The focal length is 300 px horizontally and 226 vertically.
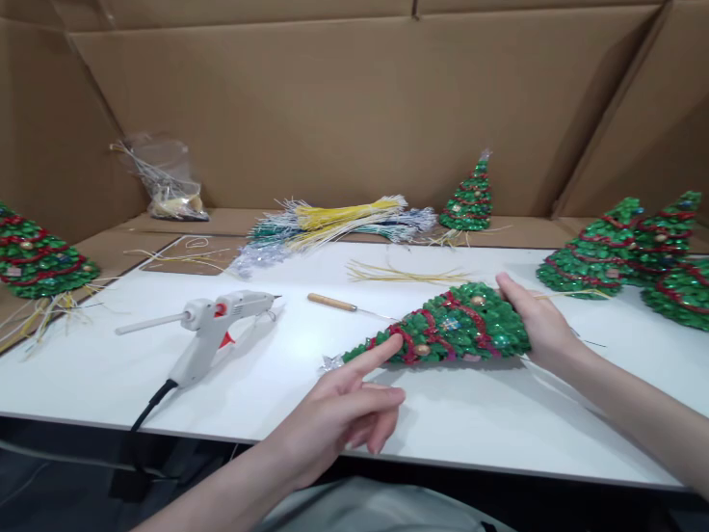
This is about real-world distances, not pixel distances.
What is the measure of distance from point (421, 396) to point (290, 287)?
9.62 inches

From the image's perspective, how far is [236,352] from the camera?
0.340m

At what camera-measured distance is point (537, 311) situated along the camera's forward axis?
272 millimetres

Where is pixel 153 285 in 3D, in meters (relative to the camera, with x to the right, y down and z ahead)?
(-0.304, 0.039, 0.445)

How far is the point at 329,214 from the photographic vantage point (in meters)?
0.590

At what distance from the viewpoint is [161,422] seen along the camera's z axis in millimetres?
270

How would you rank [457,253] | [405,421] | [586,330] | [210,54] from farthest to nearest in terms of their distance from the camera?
[210,54] > [457,253] > [586,330] > [405,421]

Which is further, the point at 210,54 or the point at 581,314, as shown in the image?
the point at 210,54

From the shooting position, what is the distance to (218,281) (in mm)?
459

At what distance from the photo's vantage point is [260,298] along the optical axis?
0.340 metres

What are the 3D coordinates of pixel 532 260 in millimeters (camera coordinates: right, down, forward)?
(300, -14, 523)

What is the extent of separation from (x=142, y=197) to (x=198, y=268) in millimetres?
385

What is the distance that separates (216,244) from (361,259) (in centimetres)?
27.8

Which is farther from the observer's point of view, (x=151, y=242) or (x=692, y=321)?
(x=151, y=242)

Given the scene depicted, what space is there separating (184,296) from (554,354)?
1.455 ft

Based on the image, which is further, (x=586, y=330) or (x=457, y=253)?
(x=457, y=253)

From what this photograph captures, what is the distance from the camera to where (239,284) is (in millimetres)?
456

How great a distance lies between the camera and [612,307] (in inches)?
16.28

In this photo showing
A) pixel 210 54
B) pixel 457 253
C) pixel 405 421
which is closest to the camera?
pixel 405 421

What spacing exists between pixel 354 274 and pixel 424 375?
8.40 inches

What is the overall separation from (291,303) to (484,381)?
0.249 meters

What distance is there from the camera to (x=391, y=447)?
25.8 centimetres

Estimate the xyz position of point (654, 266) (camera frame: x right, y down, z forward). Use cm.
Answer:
(41.5, 0.0, 43.5)
